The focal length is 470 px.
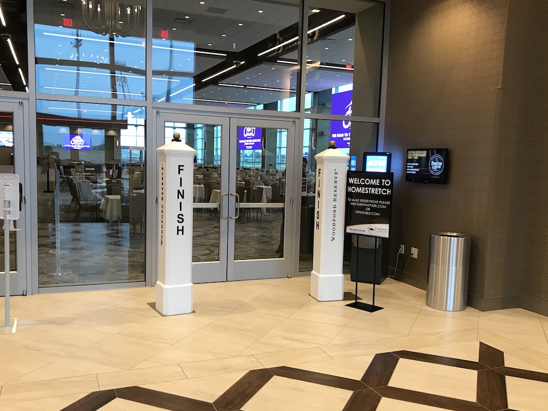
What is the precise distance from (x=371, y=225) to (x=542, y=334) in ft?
6.31

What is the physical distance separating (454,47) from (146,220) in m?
4.08

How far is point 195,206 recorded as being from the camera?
5.84m

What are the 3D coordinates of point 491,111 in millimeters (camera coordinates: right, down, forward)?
(2275, -978, 4914)

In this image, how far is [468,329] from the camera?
14.6 feet

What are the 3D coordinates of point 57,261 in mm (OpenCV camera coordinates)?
(-2445, 634, 5386)

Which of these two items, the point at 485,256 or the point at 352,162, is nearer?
the point at 485,256

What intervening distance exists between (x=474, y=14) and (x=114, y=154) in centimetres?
428

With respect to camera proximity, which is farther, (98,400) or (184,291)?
(184,291)

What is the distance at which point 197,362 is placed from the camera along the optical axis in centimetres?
355

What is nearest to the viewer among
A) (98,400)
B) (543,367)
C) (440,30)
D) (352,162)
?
(98,400)

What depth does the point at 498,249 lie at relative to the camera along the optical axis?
5002 millimetres

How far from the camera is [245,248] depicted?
242 inches

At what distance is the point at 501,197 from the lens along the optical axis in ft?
16.2

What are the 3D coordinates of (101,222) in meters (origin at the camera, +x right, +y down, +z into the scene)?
(-2.01, 0.19, 5.54)

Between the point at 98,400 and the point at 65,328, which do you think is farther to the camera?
the point at 65,328

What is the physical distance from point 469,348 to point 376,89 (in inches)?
152

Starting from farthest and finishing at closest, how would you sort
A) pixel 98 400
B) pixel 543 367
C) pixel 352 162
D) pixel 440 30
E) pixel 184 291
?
1. pixel 352 162
2. pixel 440 30
3. pixel 184 291
4. pixel 543 367
5. pixel 98 400

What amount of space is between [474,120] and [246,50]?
2.89 metres

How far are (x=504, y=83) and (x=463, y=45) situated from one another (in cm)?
72

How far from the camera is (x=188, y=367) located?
3459 mm

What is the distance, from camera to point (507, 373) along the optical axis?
3.53 meters

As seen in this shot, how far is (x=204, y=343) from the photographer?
12.9 ft
